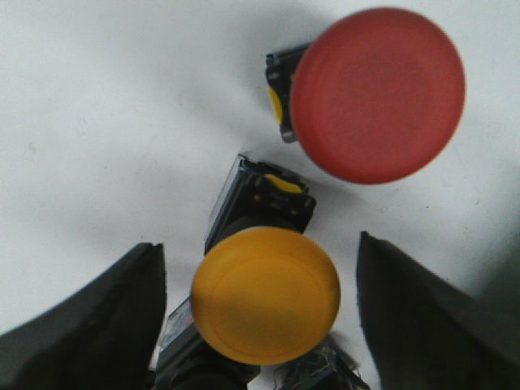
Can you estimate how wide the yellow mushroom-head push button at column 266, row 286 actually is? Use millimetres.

38

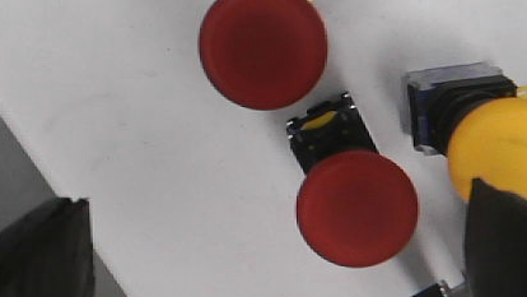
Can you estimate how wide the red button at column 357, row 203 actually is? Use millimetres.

38

